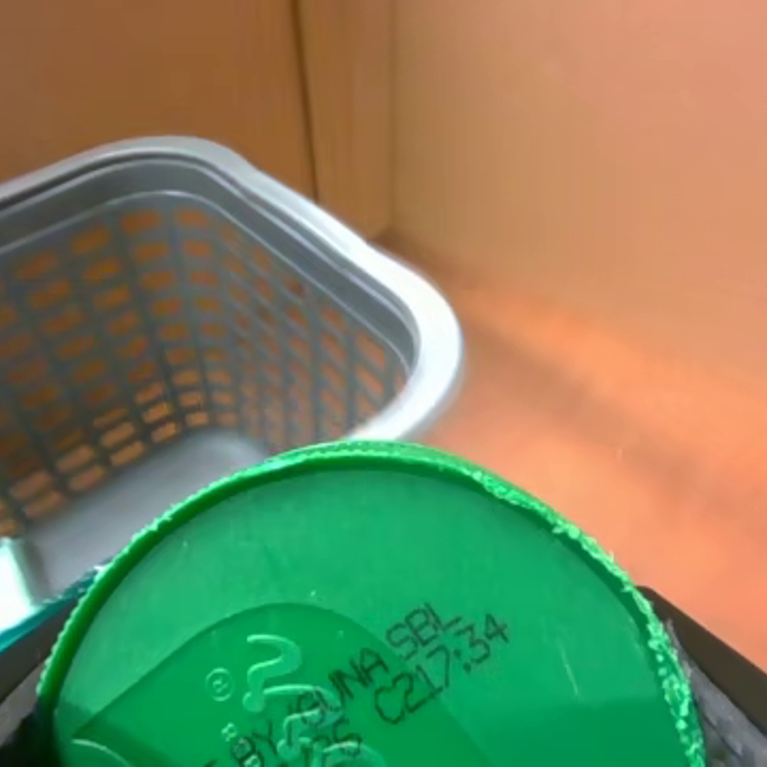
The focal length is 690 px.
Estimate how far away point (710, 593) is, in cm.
51.5
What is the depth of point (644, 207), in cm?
57.4
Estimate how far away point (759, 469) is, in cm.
59.1
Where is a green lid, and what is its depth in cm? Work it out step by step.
Position in the image: (358, 614)
Endpoints: (79, 605), (648, 605)
Size in the image = 648 − 79 = 569 px
Real size ≈ 5.9 cm
Distance from the camera = focal length × real size ÷ size in the image = 690 × 5.9 ÷ 569 = 7.2 cm
